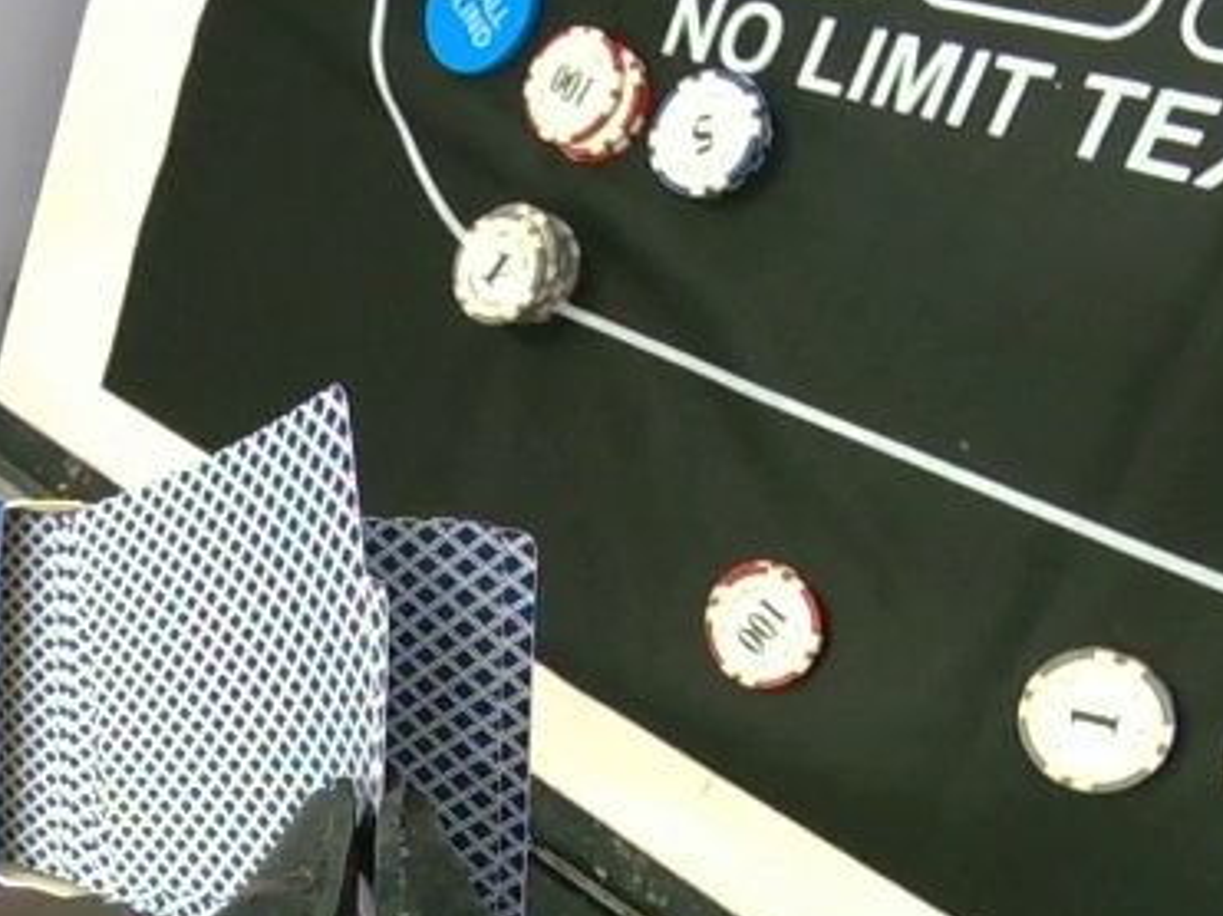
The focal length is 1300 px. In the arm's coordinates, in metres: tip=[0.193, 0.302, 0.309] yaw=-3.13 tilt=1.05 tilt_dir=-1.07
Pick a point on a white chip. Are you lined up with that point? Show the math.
White chip: pixel (1092, 710)
Where the gripper would land if lowered vertically: (506, 799)
Offset right in the image ≈ 0.014 m
Offset up in the image ≈ 0.001 m
Image right, in the arm's axes = (cos(yaw), sin(yaw)) = (cos(-3.13), sin(-3.13)) = (-1.000, -0.012)
Image up, in the arm's axes = (-sin(yaw), cos(yaw)) = (0.012, -1.000)
Move = offset right × image right + offset up × image up = 0.014 × (-1.000, -0.012) + 0.001 × (0.012, -1.000) = (-0.014, -0.001) m
New position = tip + move = (0.193, 0.302) + (-0.014, -0.001) = (0.179, 0.301) m
Length of the move = √((-0.014)² + (-0.001)²) = 0.014 m
Lined up (within 0.02 m)? 0.014 < 0.02, so yes
